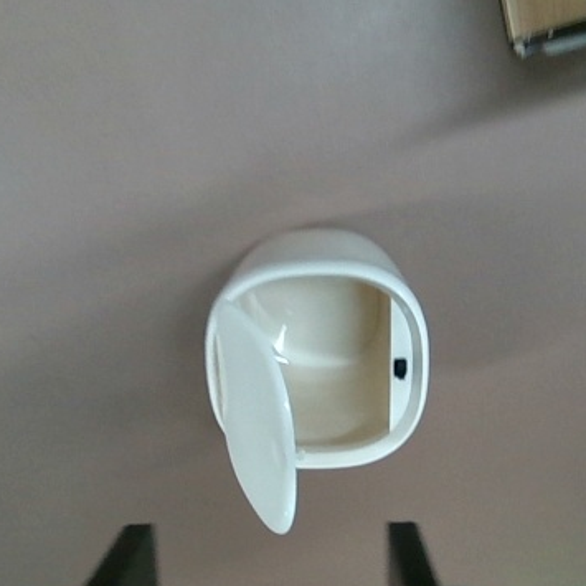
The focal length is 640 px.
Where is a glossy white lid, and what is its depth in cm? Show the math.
Position in the image: (255, 400)
Edges: (240, 309), (272, 528)
Apparent span = sqrt((272 - 240)^2 + (528 - 309)^2) = 221 px
Physical span: about 13.4 cm
Distance = focal length * physical span / apparent span = 640 * 13.4 / 221 = 38.8 cm
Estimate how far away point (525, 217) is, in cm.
47.2
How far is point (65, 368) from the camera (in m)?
0.52
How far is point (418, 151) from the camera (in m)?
0.46
